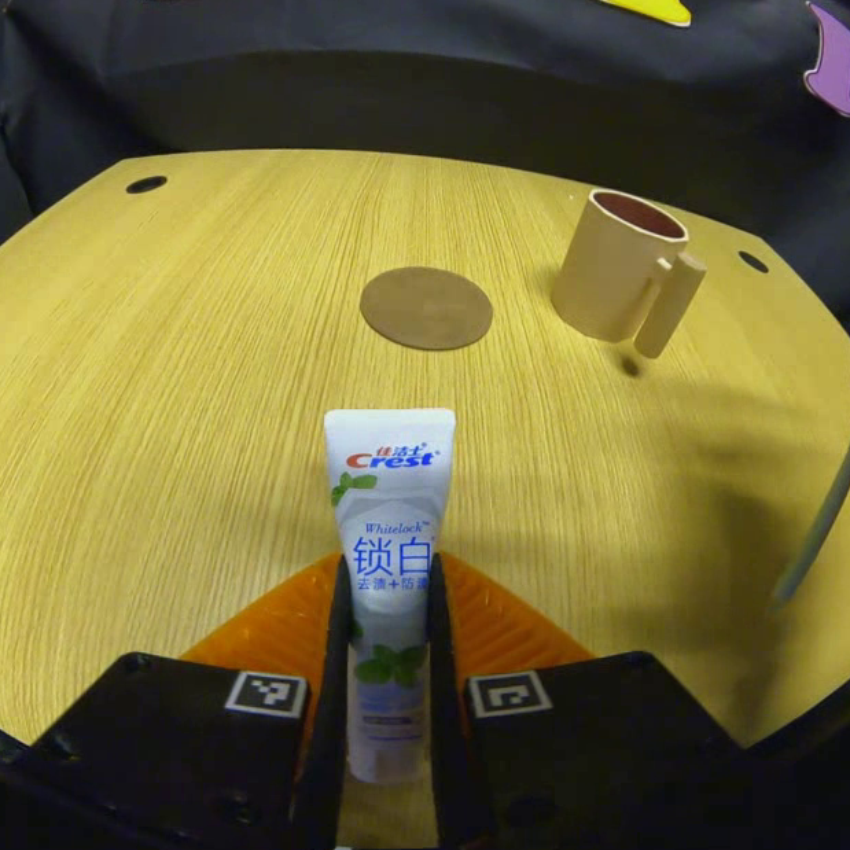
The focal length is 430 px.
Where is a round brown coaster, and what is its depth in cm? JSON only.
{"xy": [422, 305], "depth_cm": 28.9}
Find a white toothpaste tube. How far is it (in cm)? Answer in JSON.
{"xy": [392, 453], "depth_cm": 13.0}
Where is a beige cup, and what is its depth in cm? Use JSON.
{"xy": [629, 278], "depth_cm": 23.6}
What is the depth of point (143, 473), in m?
0.185
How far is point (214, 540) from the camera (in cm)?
16.9
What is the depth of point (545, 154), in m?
0.502
